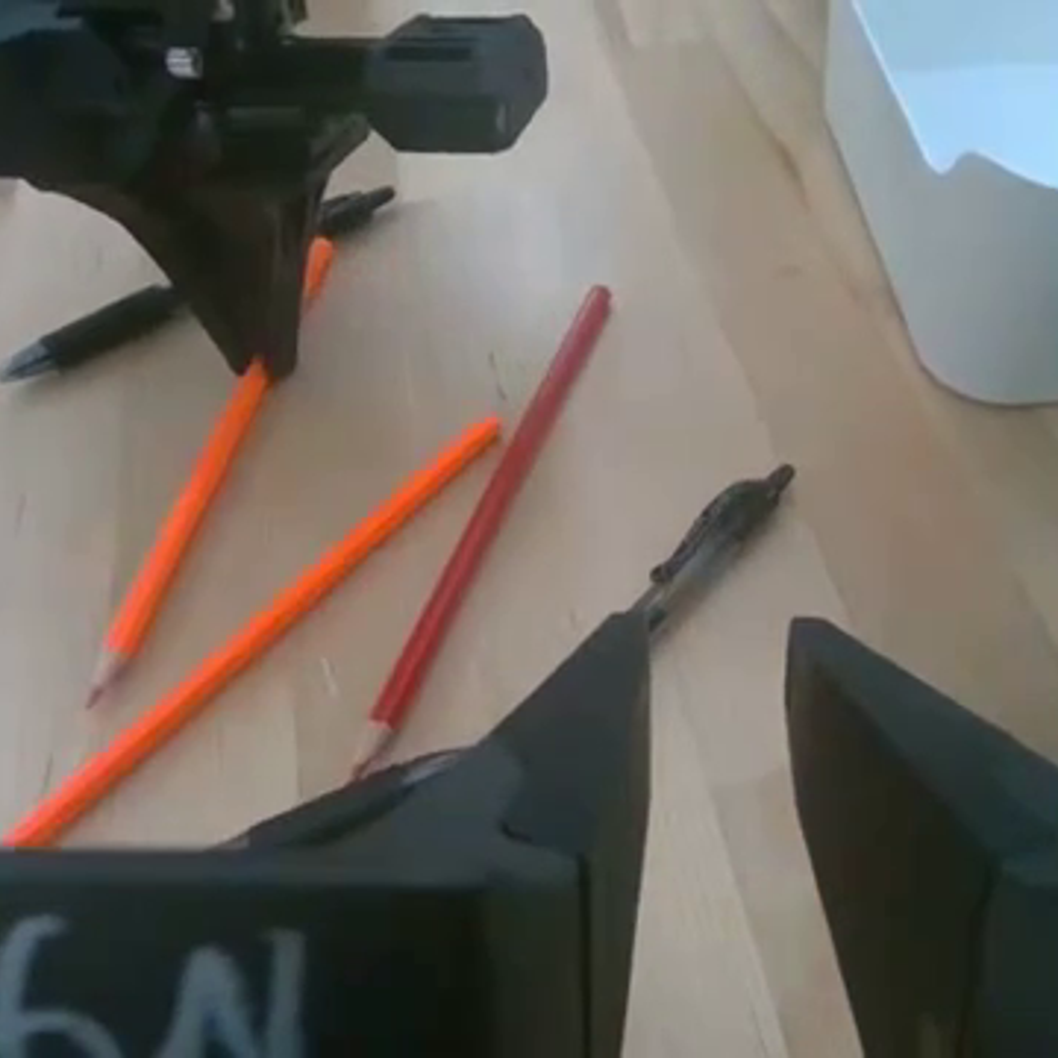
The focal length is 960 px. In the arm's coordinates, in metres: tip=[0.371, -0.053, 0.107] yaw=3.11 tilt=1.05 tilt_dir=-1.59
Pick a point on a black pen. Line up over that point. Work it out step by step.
Black pen: pixel (712, 542)
Going straight down, the gripper lands at: (688, 960)
Gap right in the picture ≈ 0.010 m
Gap up in the picture ≈ 0.101 m
Picture right, in the arm's axes = (cos(yaw), sin(yaw)) = (cos(3.11), sin(3.11)) = (-1.000, 0.032)
Picture up, in the arm's axes = (-sin(yaw), cos(yaw)) = (-0.032, -1.000)
Move = gap right × picture right + gap up × picture up = 0.010 × (-1.000, 0.032) + 0.101 × (-0.032, -1.000) = (-0.013, -0.101) m
Target = tip + move = (0.371, -0.053) + (-0.013, -0.101) = (0.358, -0.154) m
Length of the move = √((-0.013)² + (-0.101)²) = 0.102 m
Lined up before the move (within 0.02 m)? 0.102 ≥ 0.02, so no
